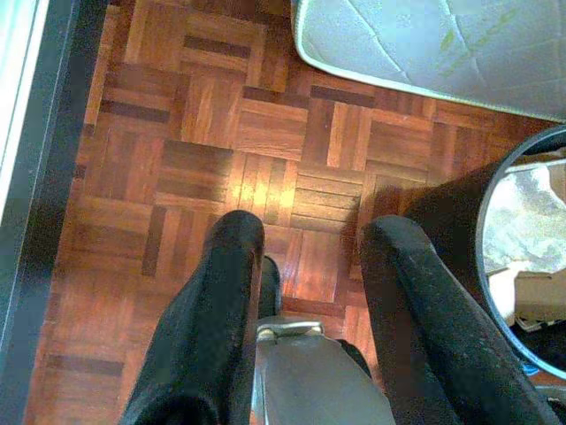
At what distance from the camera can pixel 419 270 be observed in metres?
0.07

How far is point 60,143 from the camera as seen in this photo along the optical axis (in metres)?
0.61

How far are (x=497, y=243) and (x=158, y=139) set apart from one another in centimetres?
59.0

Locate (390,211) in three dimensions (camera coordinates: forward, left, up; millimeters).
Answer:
(700, -203, 1)

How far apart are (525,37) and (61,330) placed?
2.836ft

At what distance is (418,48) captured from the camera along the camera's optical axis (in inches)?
22.48

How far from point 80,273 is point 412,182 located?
636mm

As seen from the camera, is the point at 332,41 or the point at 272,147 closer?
the point at 332,41

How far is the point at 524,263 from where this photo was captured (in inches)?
20.71

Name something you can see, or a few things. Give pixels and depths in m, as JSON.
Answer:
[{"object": "reddish-brown parquet floor", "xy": [176, 141], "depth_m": 0.669}]

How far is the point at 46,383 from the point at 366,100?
77.0 cm

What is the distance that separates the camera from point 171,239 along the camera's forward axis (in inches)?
25.85

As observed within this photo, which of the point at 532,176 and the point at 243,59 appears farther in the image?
the point at 243,59

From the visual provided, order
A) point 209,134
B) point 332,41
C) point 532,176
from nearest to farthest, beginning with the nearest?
1. point 532,176
2. point 332,41
3. point 209,134

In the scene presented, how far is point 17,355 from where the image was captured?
585 millimetres

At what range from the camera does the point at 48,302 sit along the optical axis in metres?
0.63

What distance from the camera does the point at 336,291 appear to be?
0.68 metres

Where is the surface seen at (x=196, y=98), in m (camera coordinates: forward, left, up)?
(0.678, 0.165, 0.210)
